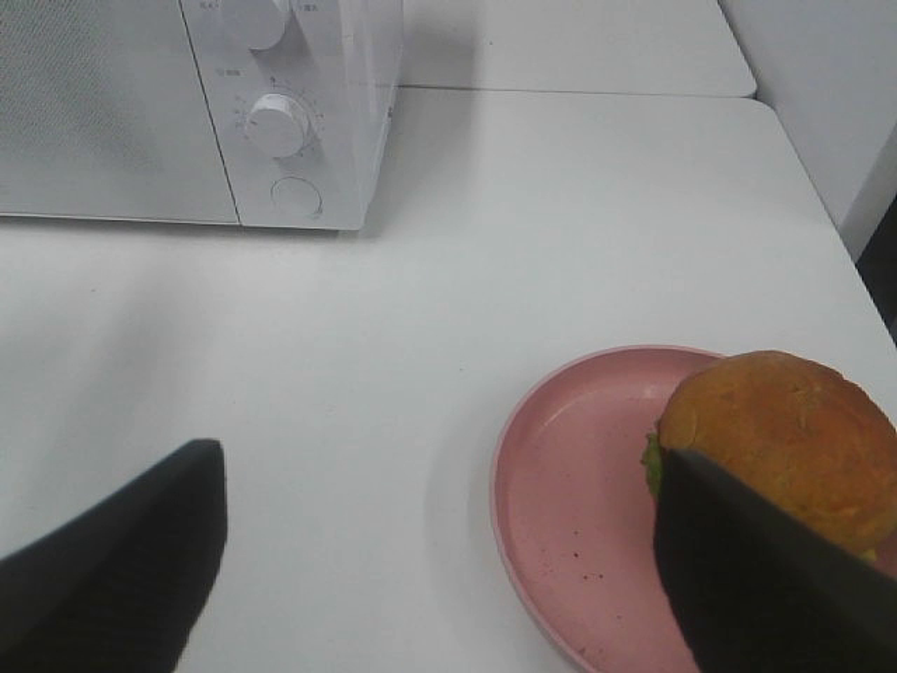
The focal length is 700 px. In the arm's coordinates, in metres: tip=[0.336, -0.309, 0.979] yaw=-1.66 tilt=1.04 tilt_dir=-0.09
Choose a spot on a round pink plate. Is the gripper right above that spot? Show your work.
Round pink plate: pixel (575, 484)
Spot straight below the gripper: below the image
Error right in the image ≈ 0.078 m
Error up in the image ≈ 0.114 m
Image right, in the arm's axes = (cos(yaw), sin(yaw)) = (cos(-1.66), sin(-1.66)) = (-0.089, -0.996)
Image up, in the arm's axes = (-sin(yaw), cos(yaw)) = (0.996, -0.089)
Move = error right × image right + error up × image up = 0.078 × (-0.089, -0.996) + 0.114 × (0.996, -0.089) = (0.107, -0.088) m
Goal = tip + move = (0.336, -0.309) + (0.107, -0.088) = (0.443, -0.397) m
Length of the move = √(0.107² + (-0.088)²) = 0.139 m
Lined up (within 0.02 m)? 0.139 ≥ 0.02, so no
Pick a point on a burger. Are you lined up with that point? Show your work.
Burger: pixel (779, 429)
Spot straight below the gripper: below the image
Error right in the image ≈ 0.144 m
Error up in the image ≈ 0.094 m
Image right, in the arm's axes = (cos(yaw), sin(yaw)) = (cos(-1.66), sin(-1.66)) = (-0.089, -0.996)
Image up, in the arm's axes = (-sin(yaw), cos(yaw)) = (0.996, -0.089)
Move = error right × image right + error up × image up = 0.144 × (-0.089, -0.996) + 0.094 × (0.996, -0.089) = (0.081, -0.152) m
Goal = tip + move = (0.336, -0.309) + (0.081, -0.152) = (0.417, -0.461) m
Length of the move = √(0.081² + (-0.152)²) = 0.172 m
Lined up (within 0.02 m)? 0.172 ≥ 0.02, so no
